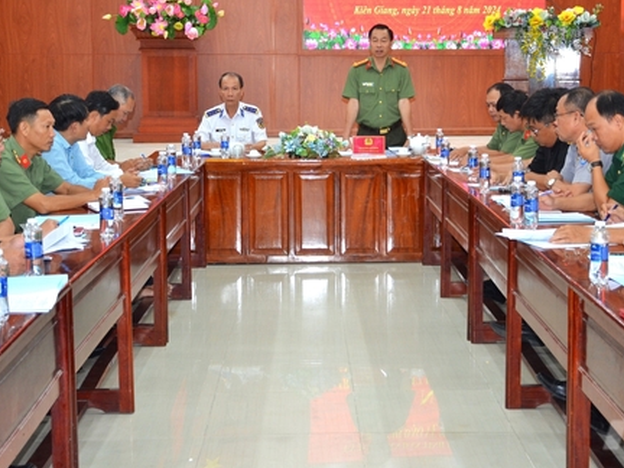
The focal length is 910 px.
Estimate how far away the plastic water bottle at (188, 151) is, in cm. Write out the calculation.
Endpoints: (184, 132), (189, 170)
Real size ≈ 22.6 cm
Size in pixels = sqrt((189 - 184)^2 + (170 - 132)^2) = 38 px
Distance from the camera = focal length * real size / size in pixels = 910 * 22.6 / 38 = 541.2 cm
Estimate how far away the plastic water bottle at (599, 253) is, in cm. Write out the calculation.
Endpoints: (599, 220), (598, 285)
Real size ≈ 16.5 cm
Size in pixels = sqrt((599 - 598)^2 + (285 - 220)^2) = 65 px
Distance from the camera = focal length * real size / size in pixels = 910 * 16.5 / 65 = 231.0 cm
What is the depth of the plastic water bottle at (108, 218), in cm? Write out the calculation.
Endpoints: (105, 187), (107, 243)
Real size ≈ 19.8 cm
Size in pixels = sqrt((107 - 105)^2 + (243 - 187)^2) = 56 px
Distance from the camera = focal length * real size / size in pixels = 910 * 19.8 / 56 = 321.8 cm
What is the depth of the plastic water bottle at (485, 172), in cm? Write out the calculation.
Endpoints: (484, 153), (484, 192)
Real size ≈ 18.4 cm
Size in pixels = 192 - 153 = 39 px
Distance from the camera = focal length * real size / size in pixels = 910 * 18.4 / 39 = 429.3 cm
